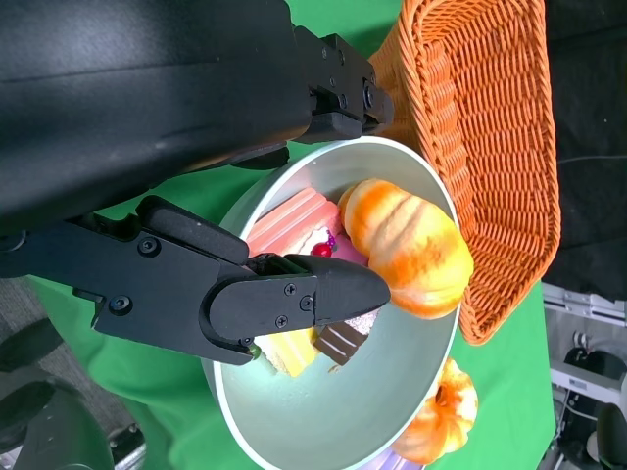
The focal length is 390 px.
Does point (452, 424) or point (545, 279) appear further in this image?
point (545, 279)

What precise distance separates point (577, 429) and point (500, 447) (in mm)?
1388

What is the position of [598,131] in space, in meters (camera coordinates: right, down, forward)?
(0.568, -0.214, 0.776)

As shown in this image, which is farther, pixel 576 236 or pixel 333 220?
pixel 576 236

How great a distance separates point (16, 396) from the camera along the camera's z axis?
513 millimetres

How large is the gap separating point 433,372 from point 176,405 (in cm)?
18.8

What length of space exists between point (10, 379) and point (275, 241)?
1.959 ft

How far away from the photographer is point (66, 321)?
22.0cm

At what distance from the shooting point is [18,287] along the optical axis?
0.732 metres

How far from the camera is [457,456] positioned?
19.74 inches

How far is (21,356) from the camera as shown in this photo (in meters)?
0.716

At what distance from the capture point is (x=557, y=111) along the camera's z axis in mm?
811

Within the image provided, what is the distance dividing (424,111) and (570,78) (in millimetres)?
708

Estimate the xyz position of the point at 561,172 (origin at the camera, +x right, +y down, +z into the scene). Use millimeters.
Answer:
(548, -144, 863)

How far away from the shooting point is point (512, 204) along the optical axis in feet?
1.379

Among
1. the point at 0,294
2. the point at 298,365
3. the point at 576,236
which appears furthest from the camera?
the point at 576,236

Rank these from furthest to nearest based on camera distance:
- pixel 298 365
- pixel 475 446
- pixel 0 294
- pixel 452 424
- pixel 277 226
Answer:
1. pixel 0 294
2. pixel 475 446
3. pixel 452 424
4. pixel 298 365
5. pixel 277 226

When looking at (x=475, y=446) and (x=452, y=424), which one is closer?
(x=452, y=424)

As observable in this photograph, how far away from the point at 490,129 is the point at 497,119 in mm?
12

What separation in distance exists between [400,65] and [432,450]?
31.1 cm

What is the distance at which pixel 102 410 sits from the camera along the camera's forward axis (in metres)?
0.839

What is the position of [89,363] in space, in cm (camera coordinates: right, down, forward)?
(-13.8, 7.6, 22.7)

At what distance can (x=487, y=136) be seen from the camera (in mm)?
400
